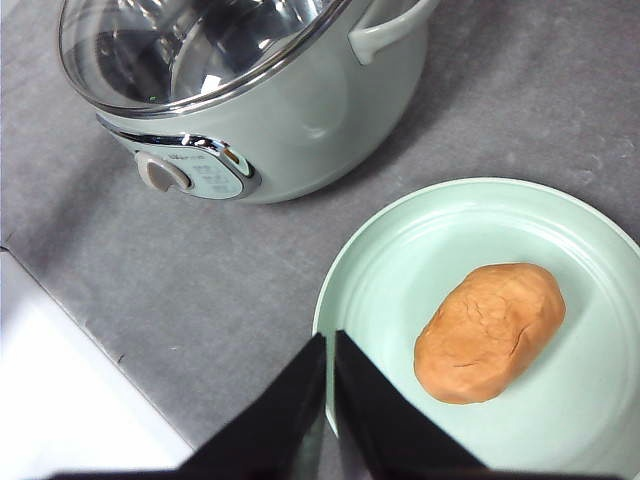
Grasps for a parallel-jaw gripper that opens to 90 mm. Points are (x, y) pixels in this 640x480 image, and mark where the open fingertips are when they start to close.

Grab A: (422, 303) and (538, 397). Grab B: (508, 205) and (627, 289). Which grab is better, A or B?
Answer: A

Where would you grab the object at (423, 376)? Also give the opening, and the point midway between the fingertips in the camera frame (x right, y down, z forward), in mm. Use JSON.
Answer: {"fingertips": [[434, 293], [547, 381]], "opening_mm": 75, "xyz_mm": [89, 54, 257]}

